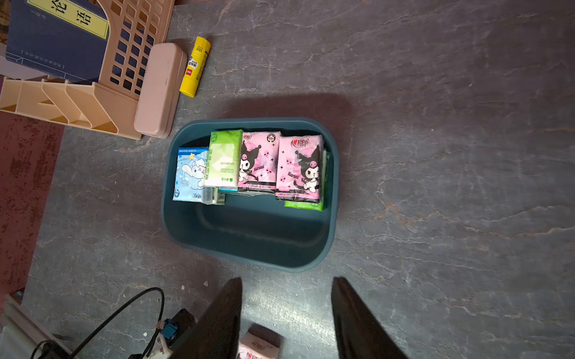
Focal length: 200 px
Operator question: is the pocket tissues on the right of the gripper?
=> No
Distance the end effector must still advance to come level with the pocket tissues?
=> About 168 mm along the axis.
